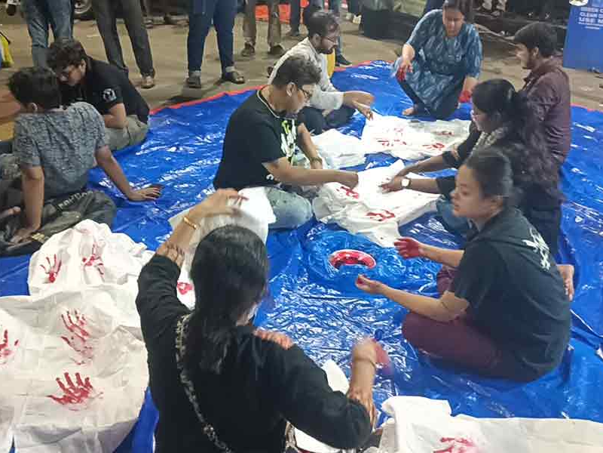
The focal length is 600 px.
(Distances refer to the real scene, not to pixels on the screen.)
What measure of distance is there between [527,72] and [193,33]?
10.6 ft

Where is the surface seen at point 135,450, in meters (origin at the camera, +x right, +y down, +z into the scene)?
(-0.47, 0.64, 1.70)

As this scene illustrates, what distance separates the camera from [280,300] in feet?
7.77

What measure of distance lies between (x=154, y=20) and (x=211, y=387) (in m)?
6.54

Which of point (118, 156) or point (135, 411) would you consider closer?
point (135, 411)

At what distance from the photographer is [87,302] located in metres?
2.07

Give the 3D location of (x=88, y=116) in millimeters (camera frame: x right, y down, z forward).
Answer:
(-925, -477, 2607)

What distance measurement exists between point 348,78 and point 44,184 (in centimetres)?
296

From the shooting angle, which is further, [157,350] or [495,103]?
[495,103]

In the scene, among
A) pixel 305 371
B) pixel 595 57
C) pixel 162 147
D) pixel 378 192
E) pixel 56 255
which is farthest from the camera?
pixel 595 57

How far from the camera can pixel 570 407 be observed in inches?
75.2

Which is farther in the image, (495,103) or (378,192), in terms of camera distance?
(378,192)

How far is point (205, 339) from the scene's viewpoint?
42.8 inches

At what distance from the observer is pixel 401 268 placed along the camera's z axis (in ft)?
8.31

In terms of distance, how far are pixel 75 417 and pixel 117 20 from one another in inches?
252

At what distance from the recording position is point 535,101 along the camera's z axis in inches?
112

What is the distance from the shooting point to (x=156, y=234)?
2.74 metres

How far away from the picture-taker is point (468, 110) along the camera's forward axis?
4336mm

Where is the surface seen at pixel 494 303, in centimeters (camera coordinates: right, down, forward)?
(59, 24, 182)

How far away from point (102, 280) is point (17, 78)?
2.97 feet

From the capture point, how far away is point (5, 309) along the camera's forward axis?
2.05 m

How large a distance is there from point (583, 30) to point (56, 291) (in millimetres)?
5116

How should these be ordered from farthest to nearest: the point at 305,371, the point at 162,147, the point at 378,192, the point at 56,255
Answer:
the point at 162,147 > the point at 378,192 > the point at 56,255 > the point at 305,371
